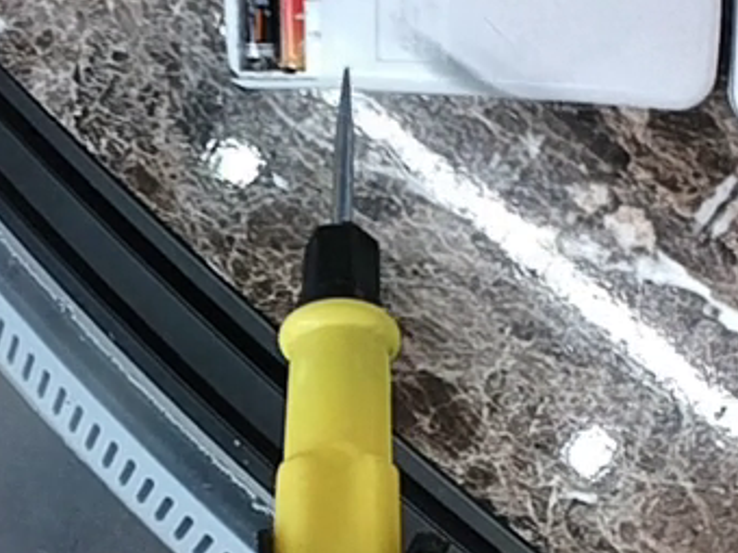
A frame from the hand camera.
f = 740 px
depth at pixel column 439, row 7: 6.7 inches.
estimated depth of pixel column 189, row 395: 10.5 inches.
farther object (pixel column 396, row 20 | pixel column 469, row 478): Pixel column 469, row 478.
